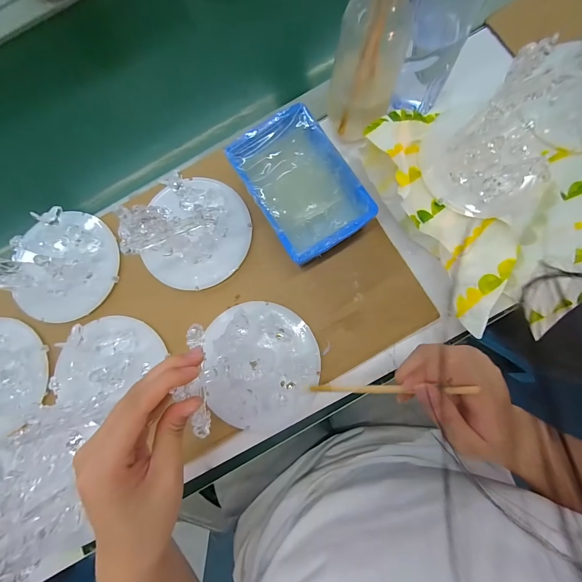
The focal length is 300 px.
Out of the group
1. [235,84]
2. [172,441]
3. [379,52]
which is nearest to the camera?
[172,441]

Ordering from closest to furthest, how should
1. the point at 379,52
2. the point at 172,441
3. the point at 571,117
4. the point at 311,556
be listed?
the point at 172,441 < the point at 311,556 < the point at 379,52 < the point at 571,117

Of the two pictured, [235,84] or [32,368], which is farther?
[235,84]

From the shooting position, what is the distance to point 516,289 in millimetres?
317

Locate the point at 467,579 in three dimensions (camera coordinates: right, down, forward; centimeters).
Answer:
(11.7, 19.1, 19.7)

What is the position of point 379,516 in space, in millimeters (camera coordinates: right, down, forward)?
(73, 187, 247)

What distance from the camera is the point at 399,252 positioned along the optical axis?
33.6 centimetres

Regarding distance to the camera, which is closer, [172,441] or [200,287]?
[172,441]

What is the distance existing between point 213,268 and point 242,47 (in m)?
0.526

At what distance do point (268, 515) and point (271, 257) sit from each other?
327mm

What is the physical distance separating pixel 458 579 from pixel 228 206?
0.370 meters

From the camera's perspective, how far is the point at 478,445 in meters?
0.210

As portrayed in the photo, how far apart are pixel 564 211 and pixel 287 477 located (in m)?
0.455

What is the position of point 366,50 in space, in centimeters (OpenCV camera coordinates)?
(6.6, -21.0, 26.0)

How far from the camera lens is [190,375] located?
20.1 centimetres

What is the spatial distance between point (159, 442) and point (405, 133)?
1.170 ft

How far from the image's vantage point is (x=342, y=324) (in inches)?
12.89

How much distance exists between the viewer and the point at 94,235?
0.349m

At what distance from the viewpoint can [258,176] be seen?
0.298 metres

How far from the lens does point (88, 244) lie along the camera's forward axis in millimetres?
345

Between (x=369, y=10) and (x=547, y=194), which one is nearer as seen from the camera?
(x=369, y=10)

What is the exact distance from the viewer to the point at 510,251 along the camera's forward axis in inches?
12.34

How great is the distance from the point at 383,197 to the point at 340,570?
32.5 cm
